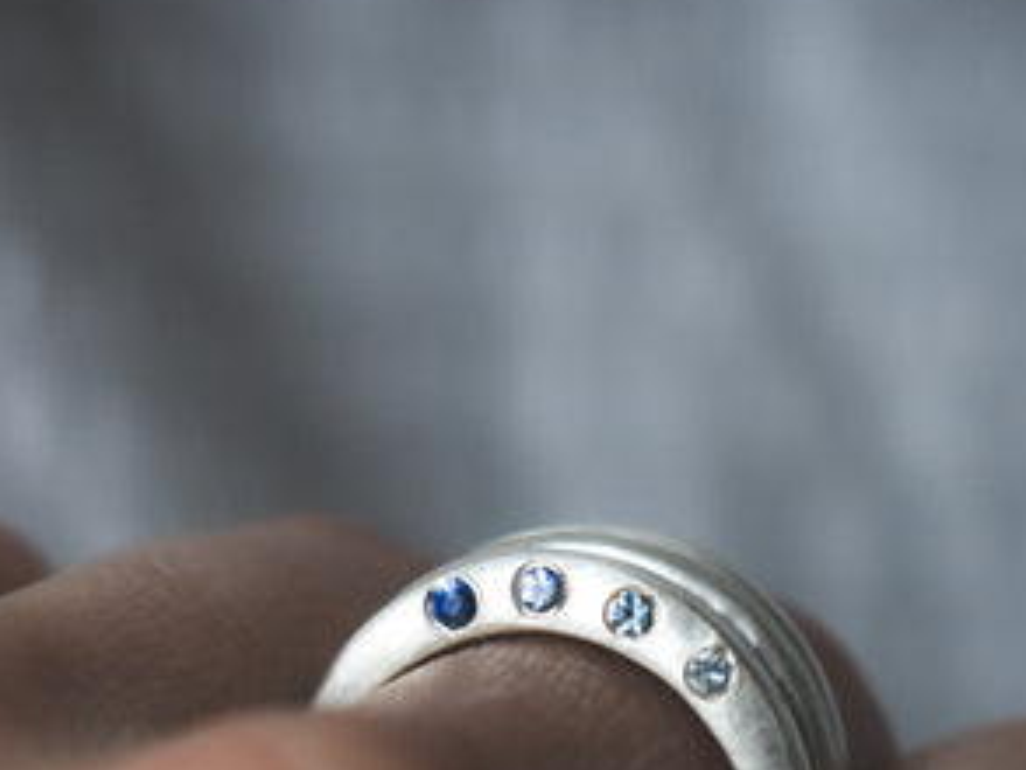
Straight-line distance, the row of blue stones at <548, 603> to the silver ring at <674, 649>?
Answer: 0.5 centimetres
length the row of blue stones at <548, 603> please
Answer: 1.1 centimetres
